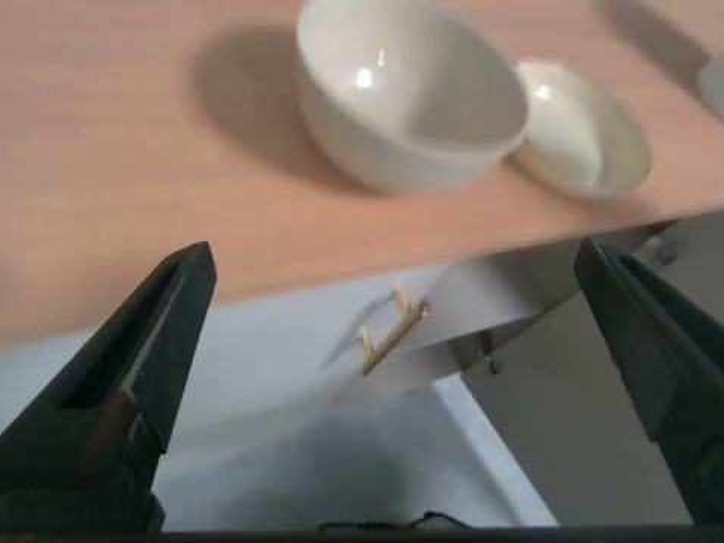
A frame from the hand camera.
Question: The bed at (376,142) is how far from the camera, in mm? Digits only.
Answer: No bed in this image

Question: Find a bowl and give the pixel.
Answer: (408,91)

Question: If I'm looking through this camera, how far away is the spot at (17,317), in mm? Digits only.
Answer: 225

